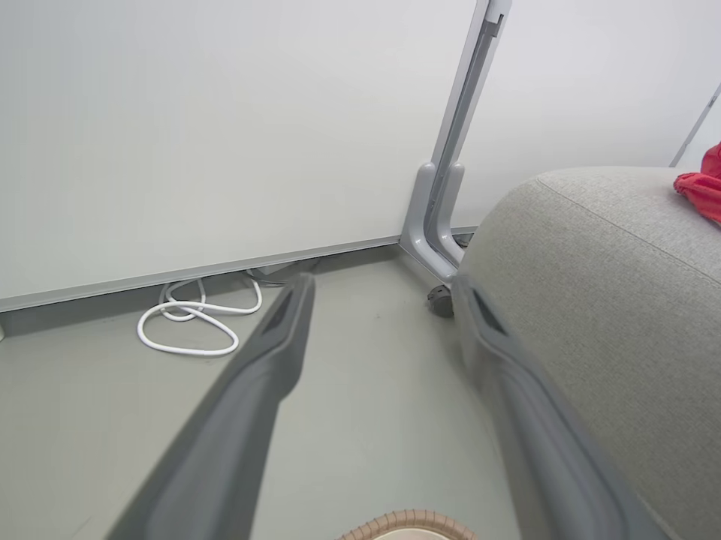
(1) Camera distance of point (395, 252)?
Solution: around 0.853 m
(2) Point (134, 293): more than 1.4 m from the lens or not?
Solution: no
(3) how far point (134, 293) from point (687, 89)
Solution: around 1.456 m
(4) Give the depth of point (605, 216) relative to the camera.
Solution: around 0.359 m
